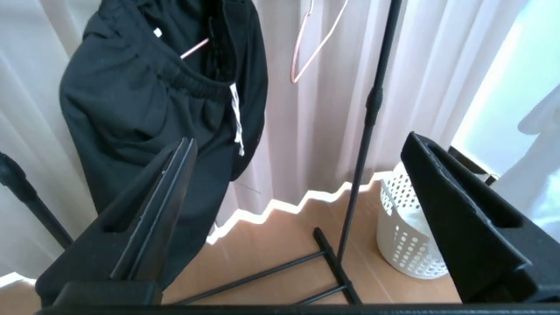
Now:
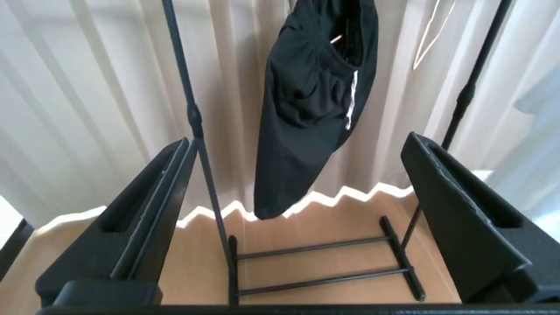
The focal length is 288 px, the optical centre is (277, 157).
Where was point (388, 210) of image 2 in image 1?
[320, 219]
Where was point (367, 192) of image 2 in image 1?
[296, 203]
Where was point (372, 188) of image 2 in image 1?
[302, 197]
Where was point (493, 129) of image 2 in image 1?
[410, 121]
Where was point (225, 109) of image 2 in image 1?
hidden
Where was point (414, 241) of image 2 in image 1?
[350, 250]
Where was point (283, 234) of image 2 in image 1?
[208, 270]
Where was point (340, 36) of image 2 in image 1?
[206, 40]
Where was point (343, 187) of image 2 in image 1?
[271, 201]
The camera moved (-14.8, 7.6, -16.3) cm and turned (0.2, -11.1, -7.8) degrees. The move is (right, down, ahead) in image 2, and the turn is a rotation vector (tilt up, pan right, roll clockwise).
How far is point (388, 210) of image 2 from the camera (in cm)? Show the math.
Same point in image 1: (320, 219)
Lens distortion: small
Corrected for the turn = (320, 219) rotated by (-0.2, 11.1, 7.8) degrees = (370, 232)
Shift in y = 232 - 210 = 22 px
Pixels from centre = 232 - 157 = 75 px
Depth = (focal length · move down - pixels from centre · move ahead) / shift = (288 · 7.6 - 75 · (-16.3)) / 22 = (2188.8 - (-1222.5)) / 22 = 3411.3 / 22 = 155.1 cm
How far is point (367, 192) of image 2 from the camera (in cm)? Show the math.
Same point in image 1: (296, 203)
Lens distortion: small
Corrected for the turn = (296, 203) rotated by (-0.2, 11.1, 7.8) degrees = (347, 212)
Shift in x = 347 - 367 = -20 px
Pixels from centre = 347 - 277 = 70 px
Depth = (focal length · move right - pixels from centre · move ahead) / shift = (288 · (-14.8) - 70 · (-16.3)) / (-20) = (-4262.4 - (-1141)) / (-20) = -3121.4 / (-20) = 156.1 cm
